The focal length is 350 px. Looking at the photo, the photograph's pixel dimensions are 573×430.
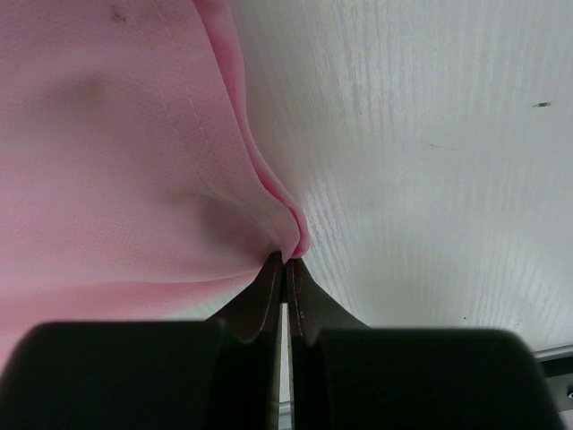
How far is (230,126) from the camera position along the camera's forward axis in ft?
0.36

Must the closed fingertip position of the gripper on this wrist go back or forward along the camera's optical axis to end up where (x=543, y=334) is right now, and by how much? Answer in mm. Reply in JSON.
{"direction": "forward", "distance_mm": 60}

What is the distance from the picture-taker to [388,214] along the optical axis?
140 millimetres

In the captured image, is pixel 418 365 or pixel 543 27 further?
pixel 543 27

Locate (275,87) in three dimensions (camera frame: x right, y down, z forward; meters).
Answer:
(-0.003, -0.039, 0.106)

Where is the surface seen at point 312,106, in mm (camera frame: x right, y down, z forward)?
(9, -34, 110)

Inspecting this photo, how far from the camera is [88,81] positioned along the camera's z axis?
9.8 cm

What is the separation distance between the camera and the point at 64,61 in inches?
3.73

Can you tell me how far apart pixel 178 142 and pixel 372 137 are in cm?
6.4

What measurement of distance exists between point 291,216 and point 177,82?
0.06 meters

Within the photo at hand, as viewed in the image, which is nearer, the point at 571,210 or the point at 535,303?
the point at 571,210

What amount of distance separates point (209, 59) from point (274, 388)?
0.09 meters

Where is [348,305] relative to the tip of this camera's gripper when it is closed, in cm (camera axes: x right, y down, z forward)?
(3.3, 2.7, 2.6)

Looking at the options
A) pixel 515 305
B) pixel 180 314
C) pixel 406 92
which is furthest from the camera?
pixel 515 305

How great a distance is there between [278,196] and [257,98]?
3.5 centimetres

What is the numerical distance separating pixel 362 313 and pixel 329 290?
2.7cm

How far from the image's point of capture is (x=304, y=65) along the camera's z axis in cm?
10.3

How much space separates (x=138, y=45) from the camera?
0.09m

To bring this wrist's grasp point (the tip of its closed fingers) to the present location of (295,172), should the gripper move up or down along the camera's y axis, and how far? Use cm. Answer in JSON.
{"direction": "up", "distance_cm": 3.3}

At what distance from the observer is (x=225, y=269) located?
145mm

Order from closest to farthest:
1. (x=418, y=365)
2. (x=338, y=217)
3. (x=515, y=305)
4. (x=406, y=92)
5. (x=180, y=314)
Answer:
(x=418, y=365), (x=406, y=92), (x=338, y=217), (x=180, y=314), (x=515, y=305)

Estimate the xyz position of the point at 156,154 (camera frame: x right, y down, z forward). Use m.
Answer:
(-0.041, -0.020, 0.113)

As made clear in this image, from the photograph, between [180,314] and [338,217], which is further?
[180,314]

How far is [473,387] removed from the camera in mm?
31

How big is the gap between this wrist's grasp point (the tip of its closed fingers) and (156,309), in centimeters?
6.4

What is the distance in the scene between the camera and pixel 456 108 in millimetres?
115
